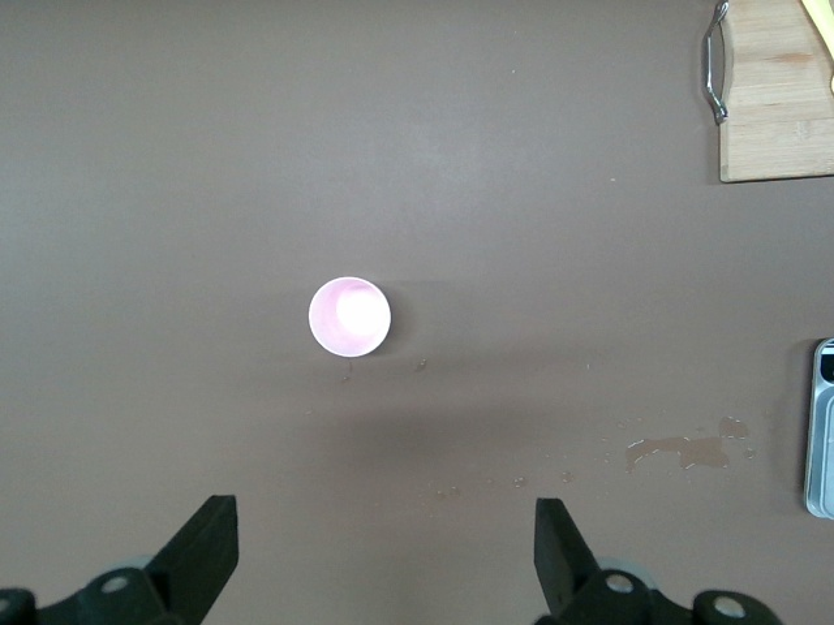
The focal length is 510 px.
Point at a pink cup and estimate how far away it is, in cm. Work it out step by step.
Pixel: (348, 309)
Endpoints: (309, 317), (390, 317)
Apparent span = 390 - 309 = 81 px
True span ≈ 8.4 cm
Depth = focal length × true span / apparent span = 510 × 8.4 / 81 = 52.9 cm
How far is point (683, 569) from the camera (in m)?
0.590
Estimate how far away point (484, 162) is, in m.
0.532
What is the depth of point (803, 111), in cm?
51.0
